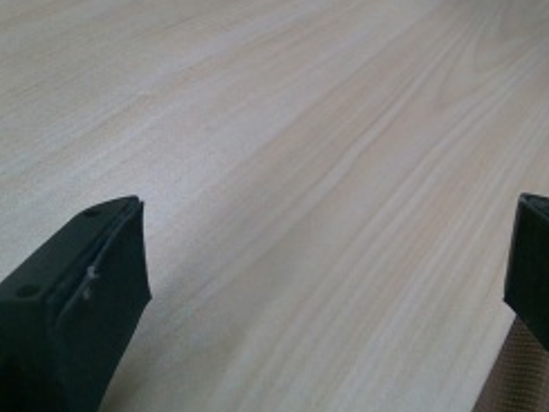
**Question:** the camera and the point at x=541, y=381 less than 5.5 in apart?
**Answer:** no

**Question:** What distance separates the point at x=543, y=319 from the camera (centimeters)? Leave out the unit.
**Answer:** 8.6

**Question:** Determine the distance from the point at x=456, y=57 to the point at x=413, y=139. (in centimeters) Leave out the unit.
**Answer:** 6.8

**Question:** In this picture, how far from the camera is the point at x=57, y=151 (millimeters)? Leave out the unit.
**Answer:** 144

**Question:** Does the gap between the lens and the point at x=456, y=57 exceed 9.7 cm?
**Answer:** yes

